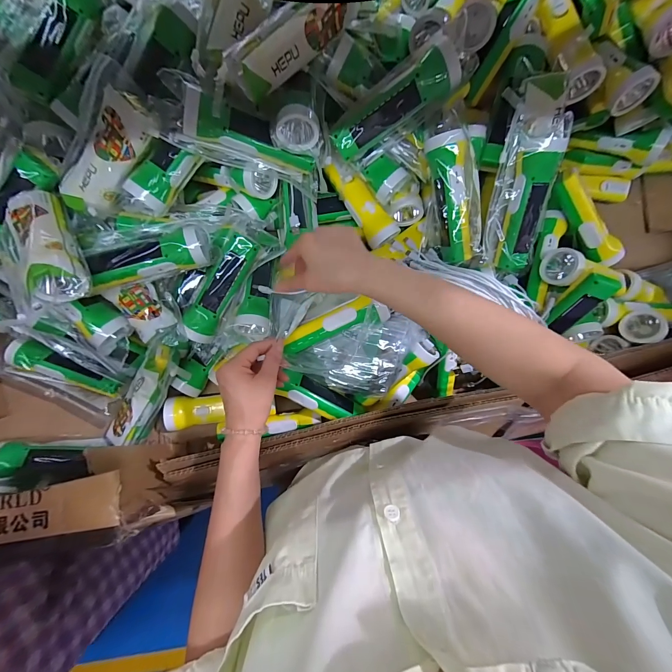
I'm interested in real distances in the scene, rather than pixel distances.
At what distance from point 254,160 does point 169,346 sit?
0.295 meters

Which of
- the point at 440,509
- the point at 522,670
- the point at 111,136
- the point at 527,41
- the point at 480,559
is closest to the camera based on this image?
the point at 522,670

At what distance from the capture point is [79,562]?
458mm

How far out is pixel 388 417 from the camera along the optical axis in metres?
0.422

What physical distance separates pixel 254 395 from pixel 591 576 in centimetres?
29.2

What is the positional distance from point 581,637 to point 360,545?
0.377 feet

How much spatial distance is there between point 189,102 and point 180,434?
465 mm

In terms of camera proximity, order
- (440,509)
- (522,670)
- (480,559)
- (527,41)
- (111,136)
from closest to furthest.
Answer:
(522,670) < (480,559) < (440,509) < (111,136) < (527,41)

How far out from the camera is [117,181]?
0.396 meters

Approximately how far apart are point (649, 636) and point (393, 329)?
1.130 feet

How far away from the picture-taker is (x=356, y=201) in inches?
18.55

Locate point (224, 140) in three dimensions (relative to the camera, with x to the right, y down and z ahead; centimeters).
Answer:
(-14.0, -24.6, 38.7)

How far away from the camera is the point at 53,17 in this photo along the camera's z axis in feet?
1.204

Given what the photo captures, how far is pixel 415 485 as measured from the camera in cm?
23.4

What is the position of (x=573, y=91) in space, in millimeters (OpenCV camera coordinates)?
(329, -338, 427)

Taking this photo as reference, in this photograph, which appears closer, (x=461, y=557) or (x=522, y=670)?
(x=522, y=670)

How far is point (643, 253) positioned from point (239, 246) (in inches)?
29.73

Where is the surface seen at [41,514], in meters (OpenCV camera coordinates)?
(-0.317, 0.192, 0.332)

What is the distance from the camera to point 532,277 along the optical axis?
48.0 cm

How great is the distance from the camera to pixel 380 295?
0.328 meters

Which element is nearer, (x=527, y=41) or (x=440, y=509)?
(x=440, y=509)

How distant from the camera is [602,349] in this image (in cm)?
51.2

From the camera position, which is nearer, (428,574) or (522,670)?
(522,670)
